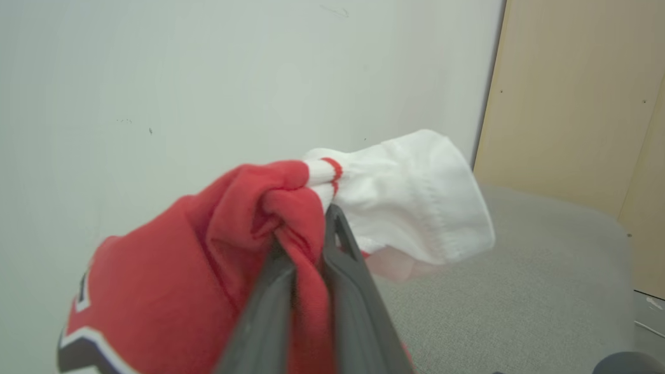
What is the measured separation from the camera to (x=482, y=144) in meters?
1.433

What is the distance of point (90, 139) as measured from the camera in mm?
409

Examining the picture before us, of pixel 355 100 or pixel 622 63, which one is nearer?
pixel 355 100

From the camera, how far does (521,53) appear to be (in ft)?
4.227

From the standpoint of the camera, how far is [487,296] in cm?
52.1

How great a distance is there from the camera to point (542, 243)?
2.377ft

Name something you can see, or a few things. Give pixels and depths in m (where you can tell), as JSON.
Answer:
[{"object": "beige panel", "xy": [601, 90], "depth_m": 1.174}, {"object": "jersey", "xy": [188, 280]}]

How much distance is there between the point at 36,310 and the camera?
389mm

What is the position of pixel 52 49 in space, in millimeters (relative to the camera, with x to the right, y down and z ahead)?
(-356, -177, 358)

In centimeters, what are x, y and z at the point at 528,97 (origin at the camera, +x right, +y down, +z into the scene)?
(80.1, -36.5, 130.5)

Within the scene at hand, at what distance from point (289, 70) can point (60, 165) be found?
17.33 inches

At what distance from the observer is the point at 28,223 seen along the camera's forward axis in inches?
14.54

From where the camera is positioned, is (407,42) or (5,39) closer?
(5,39)

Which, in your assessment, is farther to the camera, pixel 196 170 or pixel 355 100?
pixel 355 100

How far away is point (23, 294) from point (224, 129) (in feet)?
1.302

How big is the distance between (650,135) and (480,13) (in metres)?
0.758

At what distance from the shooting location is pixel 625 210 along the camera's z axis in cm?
120.8

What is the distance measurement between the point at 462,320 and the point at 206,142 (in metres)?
0.520
